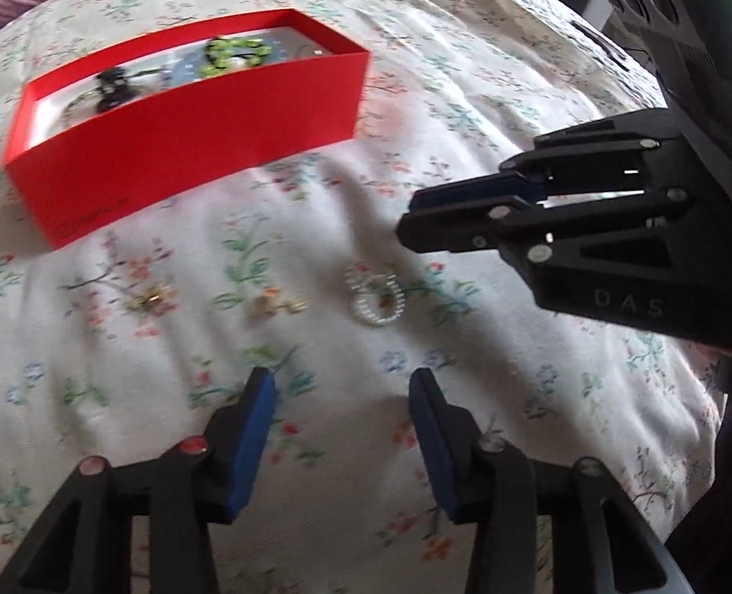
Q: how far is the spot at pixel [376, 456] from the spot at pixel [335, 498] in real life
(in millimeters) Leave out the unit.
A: 20
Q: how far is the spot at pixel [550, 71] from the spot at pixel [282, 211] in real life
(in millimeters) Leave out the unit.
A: 379
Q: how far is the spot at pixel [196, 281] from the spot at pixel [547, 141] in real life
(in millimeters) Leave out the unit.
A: 160
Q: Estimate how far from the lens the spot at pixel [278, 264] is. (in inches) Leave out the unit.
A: 5.6
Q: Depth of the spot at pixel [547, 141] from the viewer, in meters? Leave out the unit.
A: 0.130
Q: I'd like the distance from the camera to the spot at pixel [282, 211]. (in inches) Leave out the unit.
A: 6.0
